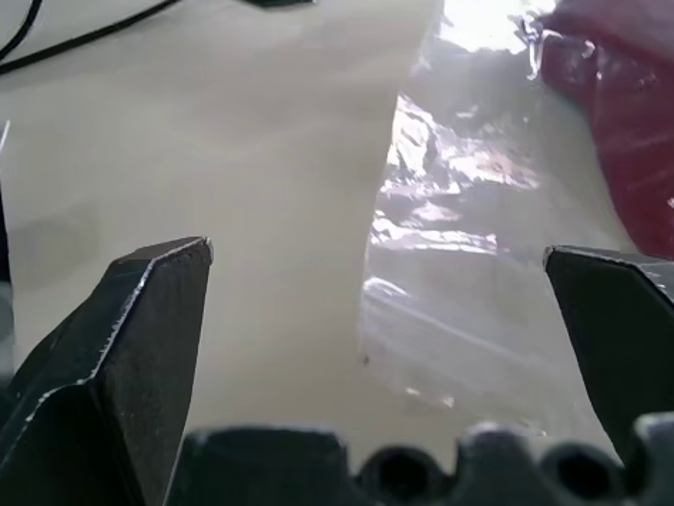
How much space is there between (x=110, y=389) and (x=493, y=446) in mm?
40

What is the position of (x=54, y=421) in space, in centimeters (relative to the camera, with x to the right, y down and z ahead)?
(-2.9, 1.7, 5.8)

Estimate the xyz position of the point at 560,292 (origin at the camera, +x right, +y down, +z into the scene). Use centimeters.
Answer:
(4.0, 0.7, 10.0)

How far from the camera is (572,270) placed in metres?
0.094

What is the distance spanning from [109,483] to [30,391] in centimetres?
1.5

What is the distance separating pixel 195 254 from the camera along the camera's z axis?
95mm

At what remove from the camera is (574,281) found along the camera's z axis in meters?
0.093

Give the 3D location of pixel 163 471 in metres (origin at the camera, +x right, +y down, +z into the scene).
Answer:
(-0.022, 0.028, 0.072)

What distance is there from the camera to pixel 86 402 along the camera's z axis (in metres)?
0.058

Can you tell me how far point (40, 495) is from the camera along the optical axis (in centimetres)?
5.6

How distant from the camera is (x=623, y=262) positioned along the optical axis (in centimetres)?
7.9

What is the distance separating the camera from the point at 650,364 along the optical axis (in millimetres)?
72

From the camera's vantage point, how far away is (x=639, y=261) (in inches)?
3.07

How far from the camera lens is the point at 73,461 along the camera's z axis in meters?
0.060
